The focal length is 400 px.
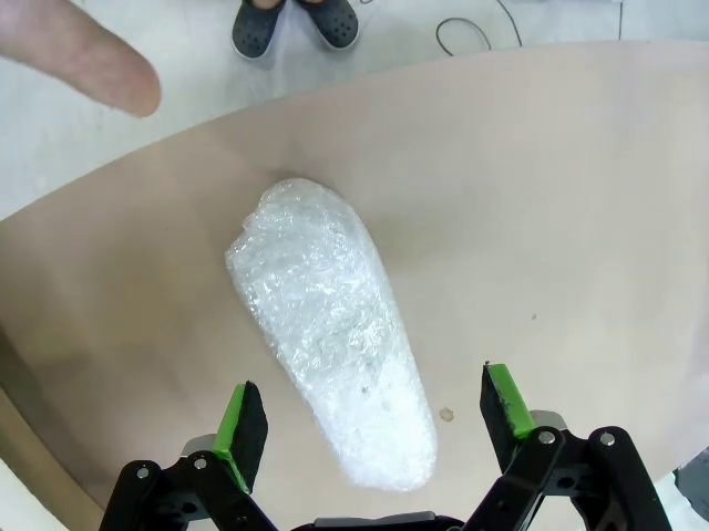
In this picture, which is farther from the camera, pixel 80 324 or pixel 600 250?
pixel 600 250

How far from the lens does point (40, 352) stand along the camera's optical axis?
23.2 cm

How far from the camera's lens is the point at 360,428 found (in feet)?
0.593

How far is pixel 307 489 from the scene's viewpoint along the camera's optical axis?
1.002 feet

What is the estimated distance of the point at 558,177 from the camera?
22.6cm

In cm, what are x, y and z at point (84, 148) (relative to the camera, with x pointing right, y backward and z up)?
(-79.4, -96.0, 36.0)

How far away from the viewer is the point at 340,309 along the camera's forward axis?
0.511 feet

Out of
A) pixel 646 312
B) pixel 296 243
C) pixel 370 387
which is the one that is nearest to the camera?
pixel 296 243

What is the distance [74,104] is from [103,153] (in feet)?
0.615

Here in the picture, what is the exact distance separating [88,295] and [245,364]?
11.5cm

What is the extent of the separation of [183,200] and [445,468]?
0.969 feet

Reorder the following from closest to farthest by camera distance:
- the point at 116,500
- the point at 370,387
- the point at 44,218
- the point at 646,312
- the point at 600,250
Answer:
the point at 116,500 < the point at 370,387 < the point at 44,218 < the point at 600,250 < the point at 646,312

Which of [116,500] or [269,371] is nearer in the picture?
[116,500]

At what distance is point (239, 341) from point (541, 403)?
0.803 feet

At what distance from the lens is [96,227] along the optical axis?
0.206m

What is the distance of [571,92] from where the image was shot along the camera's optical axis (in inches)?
8.12

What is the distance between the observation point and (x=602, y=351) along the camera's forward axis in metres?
0.287

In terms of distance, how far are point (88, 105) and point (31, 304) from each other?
1.017 meters

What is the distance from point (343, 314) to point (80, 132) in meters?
1.197

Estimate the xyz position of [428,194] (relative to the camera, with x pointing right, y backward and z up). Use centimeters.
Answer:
(4.2, -22.2, 4.3)

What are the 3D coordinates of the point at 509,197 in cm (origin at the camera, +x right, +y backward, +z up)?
(9.4, -22.8, 4.4)

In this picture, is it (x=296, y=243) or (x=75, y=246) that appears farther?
(x=75, y=246)

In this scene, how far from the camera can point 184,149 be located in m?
0.198
